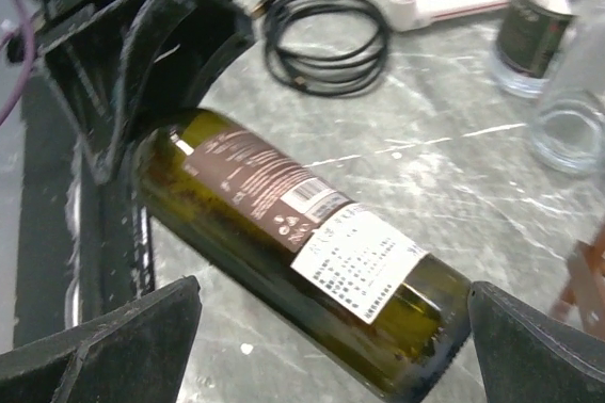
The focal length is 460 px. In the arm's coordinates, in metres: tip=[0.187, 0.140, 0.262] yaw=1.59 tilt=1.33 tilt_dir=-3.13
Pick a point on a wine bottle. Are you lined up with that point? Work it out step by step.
Wine bottle: pixel (369, 295)
Going straight down, the gripper lands at: (333, 344)
Offset right in the picture ≈ 0.016 m
Offset up in the picture ≈ 0.018 m
Picture right, in the arm's axes = (cos(yaw), sin(yaw)) = (cos(1.59), sin(1.59)) = (-0.019, 1.000)
Picture up, in the arm's axes = (-sin(yaw), cos(yaw)) = (-1.000, -0.019)
Move = offset right × picture right + offset up × picture up = 0.016 × (-0.019, 1.000) + 0.018 × (-1.000, -0.019) = (-0.018, 0.016) m
Target = tip + move = (0.187, 0.140) + (-0.018, 0.016) = (0.169, 0.156) m
Length of the move = √((-0.018)² + 0.016²) = 0.024 m
Lined up (within 0.02 m)? 0.024 ≥ 0.02, so no
